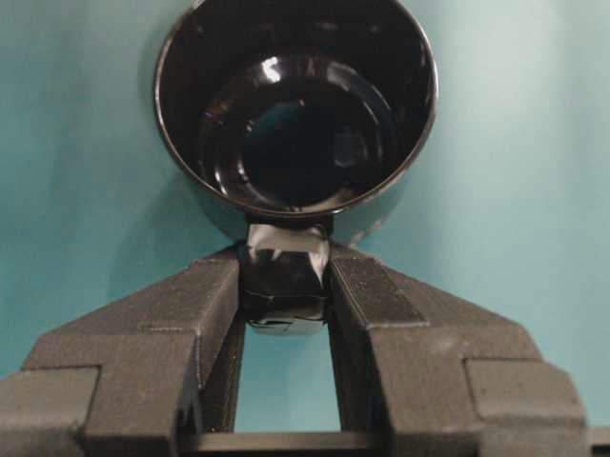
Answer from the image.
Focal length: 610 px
**Question:** Quick one: the spot at pixel (533, 42) or the spot at pixel (310, 124), which is farther out from the camera?
**Answer:** The spot at pixel (533, 42)

**Question:** Quick one: the spot at pixel (586, 113) or the spot at pixel (516, 438), which is farther out from the camera?
**Answer:** The spot at pixel (586, 113)

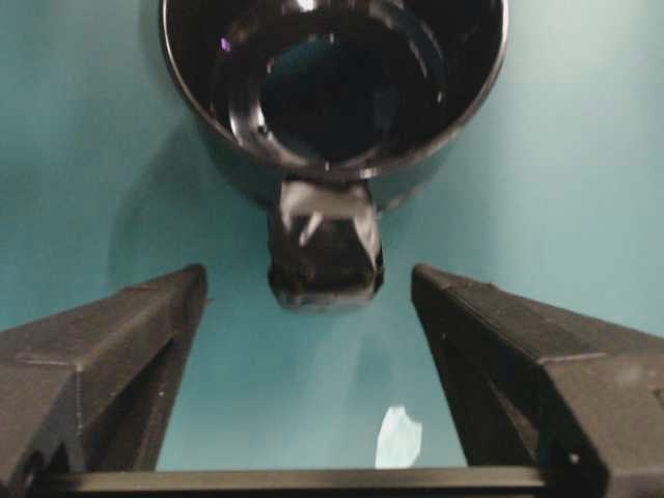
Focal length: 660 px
**Question:** Quick one: the spot at pixel (554, 422) or the spot at pixel (154, 258), which is farther out from the camera?
**Answer:** The spot at pixel (154, 258)

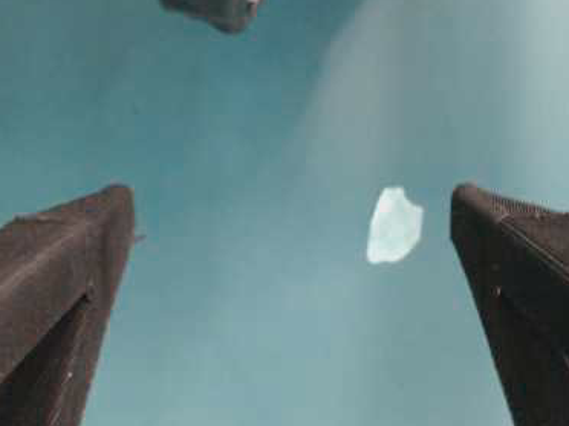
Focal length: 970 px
**Question:** Quick one: the spot at pixel (20, 237) or the spot at pixel (517, 138), which is farther out from the camera?
**Answer:** The spot at pixel (517, 138)

